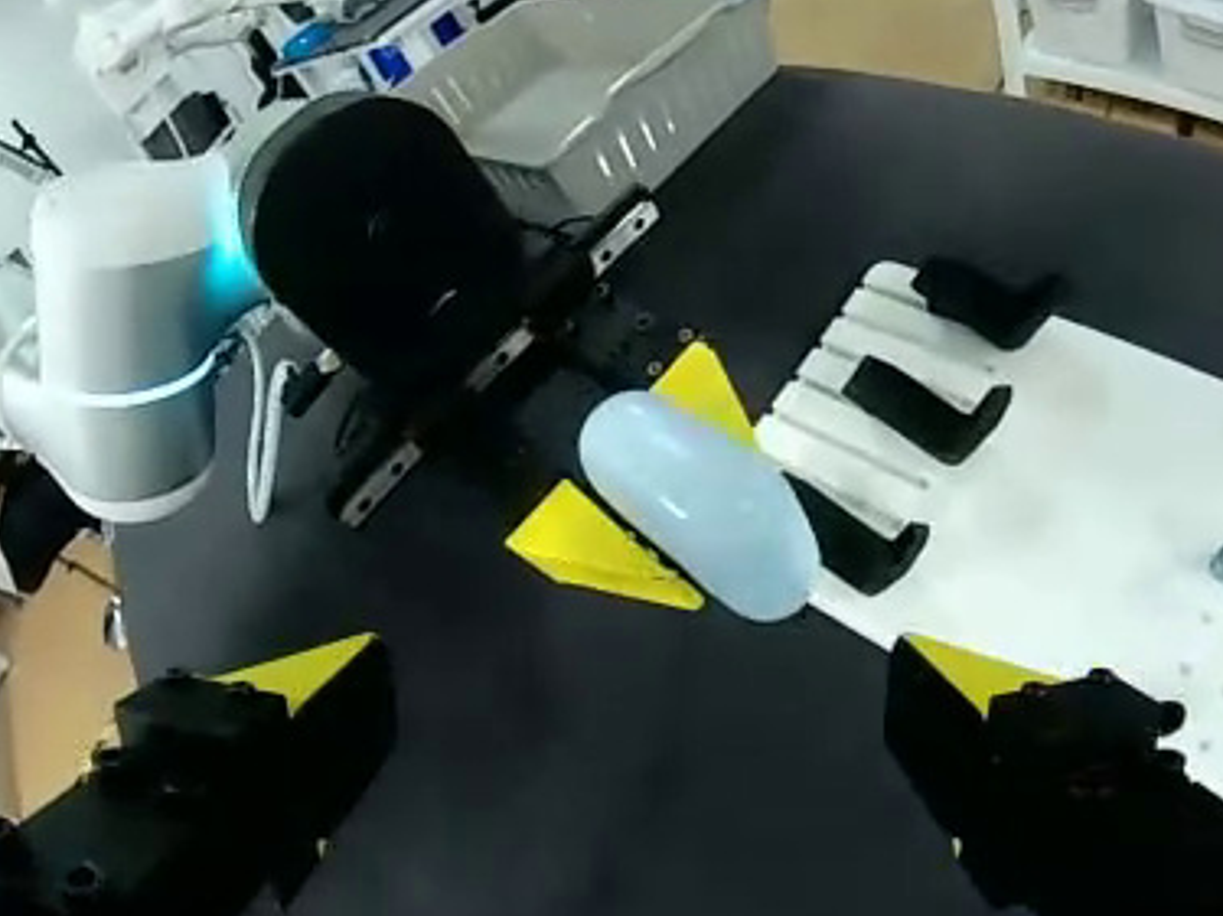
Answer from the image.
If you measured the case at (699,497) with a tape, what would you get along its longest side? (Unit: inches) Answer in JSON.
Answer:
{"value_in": 2.2}
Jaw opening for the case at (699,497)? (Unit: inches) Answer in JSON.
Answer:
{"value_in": 1.0}
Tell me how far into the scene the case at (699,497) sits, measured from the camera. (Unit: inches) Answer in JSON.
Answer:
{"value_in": 4.7}
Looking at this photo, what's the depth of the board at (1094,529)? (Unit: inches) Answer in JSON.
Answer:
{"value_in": 8.2}
